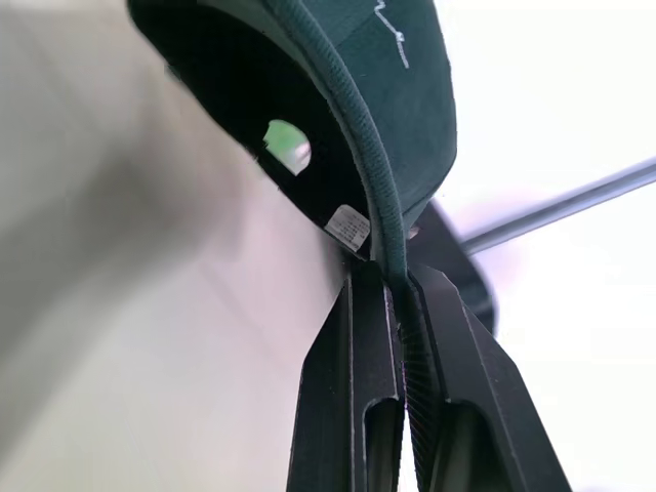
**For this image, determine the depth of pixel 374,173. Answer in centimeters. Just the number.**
7.6

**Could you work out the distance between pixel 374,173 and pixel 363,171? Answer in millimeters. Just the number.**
2

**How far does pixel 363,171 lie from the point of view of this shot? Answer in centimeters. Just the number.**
7.6

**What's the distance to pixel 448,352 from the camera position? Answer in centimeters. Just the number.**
6.3

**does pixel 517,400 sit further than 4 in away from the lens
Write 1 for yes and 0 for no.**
0

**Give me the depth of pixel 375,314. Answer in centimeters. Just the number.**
7.3

